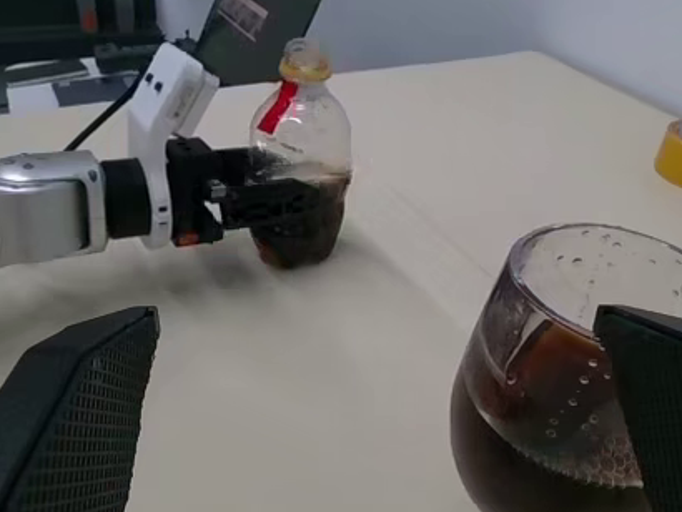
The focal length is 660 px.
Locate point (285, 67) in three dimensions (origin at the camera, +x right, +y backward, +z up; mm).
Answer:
(-34, -400, 116)

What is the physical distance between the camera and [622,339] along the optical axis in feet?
0.320

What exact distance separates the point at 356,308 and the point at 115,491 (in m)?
0.366

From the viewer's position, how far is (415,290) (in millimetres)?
469

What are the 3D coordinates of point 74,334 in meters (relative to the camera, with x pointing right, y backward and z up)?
(-0.033, -0.079, -0.010)

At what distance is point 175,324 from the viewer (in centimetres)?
41.0

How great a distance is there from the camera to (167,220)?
0.389 m

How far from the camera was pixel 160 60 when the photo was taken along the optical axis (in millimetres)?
382

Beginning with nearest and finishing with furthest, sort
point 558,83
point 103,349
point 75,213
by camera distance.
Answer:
point 103,349 → point 75,213 → point 558,83

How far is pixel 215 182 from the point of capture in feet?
1.304

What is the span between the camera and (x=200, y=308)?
0.425 metres

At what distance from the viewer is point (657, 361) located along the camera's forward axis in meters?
0.087

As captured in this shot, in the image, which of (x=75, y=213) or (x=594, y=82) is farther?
(x=594, y=82)

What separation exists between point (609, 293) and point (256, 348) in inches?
9.76

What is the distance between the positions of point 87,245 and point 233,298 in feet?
0.339

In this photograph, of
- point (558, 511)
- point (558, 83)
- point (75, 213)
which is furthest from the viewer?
point (558, 83)

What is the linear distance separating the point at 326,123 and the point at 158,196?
0.117 meters

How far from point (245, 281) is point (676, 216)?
393 millimetres

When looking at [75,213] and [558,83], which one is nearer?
[75,213]

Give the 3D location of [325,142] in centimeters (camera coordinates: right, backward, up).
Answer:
(-1.0, -42.3, 7.3)

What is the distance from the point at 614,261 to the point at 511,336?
4.1 centimetres

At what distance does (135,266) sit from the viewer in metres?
0.459

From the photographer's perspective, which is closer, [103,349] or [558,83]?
[103,349]
